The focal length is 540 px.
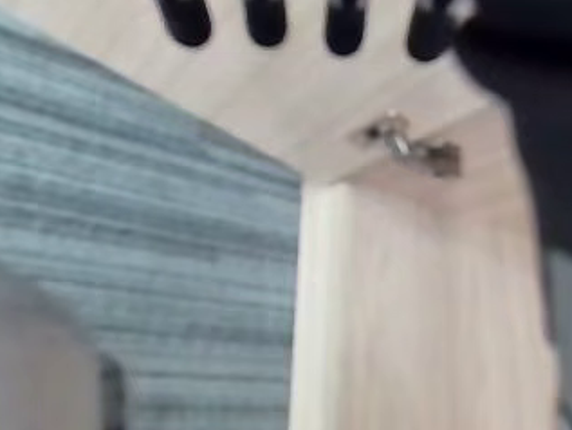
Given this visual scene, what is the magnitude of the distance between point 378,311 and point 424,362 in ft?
0.230

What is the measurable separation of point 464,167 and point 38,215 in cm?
34.8

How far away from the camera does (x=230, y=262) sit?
52.1 centimetres

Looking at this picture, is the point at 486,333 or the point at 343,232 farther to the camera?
the point at 486,333

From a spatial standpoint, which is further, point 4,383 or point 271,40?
point 271,40

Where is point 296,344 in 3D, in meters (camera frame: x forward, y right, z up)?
(0.534, 0.013, -0.118)

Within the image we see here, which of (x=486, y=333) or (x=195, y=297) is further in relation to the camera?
(x=486, y=333)

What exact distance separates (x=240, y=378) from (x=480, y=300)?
10.43 inches

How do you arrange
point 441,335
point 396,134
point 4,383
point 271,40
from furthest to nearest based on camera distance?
point 441,335 → point 396,134 → point 271,40 → point 4,383

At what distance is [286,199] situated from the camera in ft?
1.860

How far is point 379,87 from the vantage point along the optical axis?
1.222ft

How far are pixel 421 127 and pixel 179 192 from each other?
0.228m

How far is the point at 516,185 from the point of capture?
495 millimetres

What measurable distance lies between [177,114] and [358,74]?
0.219 meters

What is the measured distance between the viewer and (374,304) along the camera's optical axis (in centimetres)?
51.8

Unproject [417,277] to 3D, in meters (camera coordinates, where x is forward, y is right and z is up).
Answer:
(0.548, 0.134, -0.060)

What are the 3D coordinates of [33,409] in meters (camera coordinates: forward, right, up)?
(0.055, -0.023, -0.017)

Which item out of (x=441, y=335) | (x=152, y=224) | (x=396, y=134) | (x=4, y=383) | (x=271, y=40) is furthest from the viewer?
(x=441, y=335)

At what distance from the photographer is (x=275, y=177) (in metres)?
0.566

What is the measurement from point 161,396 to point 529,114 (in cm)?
46.1

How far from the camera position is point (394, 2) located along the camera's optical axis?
29.7 centimetres

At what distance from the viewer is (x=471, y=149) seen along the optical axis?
430 millimetres

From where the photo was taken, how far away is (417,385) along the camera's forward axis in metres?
0.523
